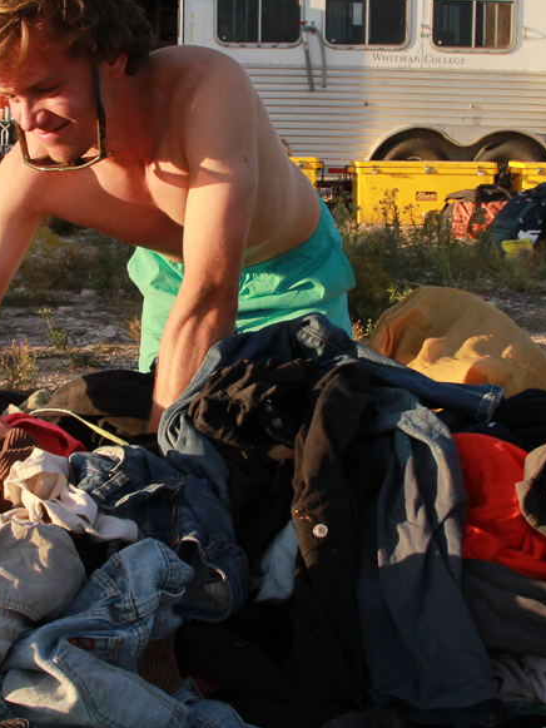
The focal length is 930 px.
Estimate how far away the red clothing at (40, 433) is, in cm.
198.0
